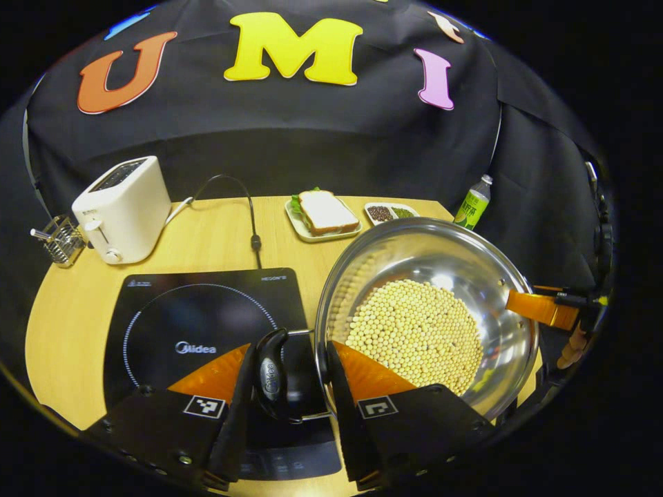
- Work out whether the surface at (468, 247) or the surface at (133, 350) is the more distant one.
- I'd go with the surface at (468, 247).
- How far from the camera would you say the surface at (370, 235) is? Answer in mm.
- Close to 213 mm.
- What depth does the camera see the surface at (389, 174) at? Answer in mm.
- Depth: 659 mm.
